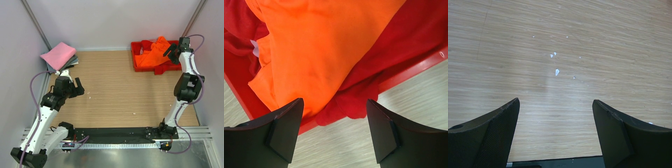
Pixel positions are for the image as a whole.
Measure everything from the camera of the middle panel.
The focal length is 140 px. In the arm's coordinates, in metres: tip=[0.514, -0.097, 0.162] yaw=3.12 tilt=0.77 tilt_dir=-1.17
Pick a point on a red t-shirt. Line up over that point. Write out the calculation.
Red t-shirt: pixel (360, 94)
Where the gripper would land: (349, 88)
Offset right in the image ~ 0.018 m
Offset up in the image ~ -0.007 m
Image right, in the arm's axes = (cos(yaw), sin(yaw)) = (cos(3.12), sin(3.12)) = (-1.000, 0.022)
Image up, in the arm's axes = (-sin(yaw), cos(yaw)) = (-0.022, -1.000)
Move = offset right * image right + offset up * image up = 0.018 * (-1.000, 0.022) + (-0.007) * (-0.022, -1.000) = (-0.018, 0.007) m
Target = tip + move = (0.514, -0.097) + (-0.018, 0.007) = (0.496, -0.090) m
Length of the move = sqrt((-0.018)**2 + 0.007**2) = 0.019 m
Lined up to begin with (within 0.02 m)? 0.019 < 0.02, so yes
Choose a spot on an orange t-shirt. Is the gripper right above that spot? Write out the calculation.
Orange t-shirt: pixel (319, 45)
Where the gripper would land: (349, 88)
Offset right in the image ~ -0.046 m
Offset up in the image ~ 0.063 m
Image right, in the arm's axes = (cos(yaw), sin(yaw)) = (cos(3.12), sin(3.12)) = (-1.000, 0.022)
Image up, in the arm's axes = (-sin(yaw), cos(yaw)) = (-0.022, -1.000)
Move = offset right * image right + offset up * image up = -0.046 * (-1.000, 0.022) + 0.063 * (-0.022, -1.000) = (0.045, -0.064) m
Target = tip + move = (0.514, -0.097) + (0.045, -0.064) = (0.559, -0.161) m
Length of the move = sqrt(0.045**2 + (-0.064)**2) = 0.078 m
Lined up (within 0.02 m)? 0.078 >= 0.02, so no
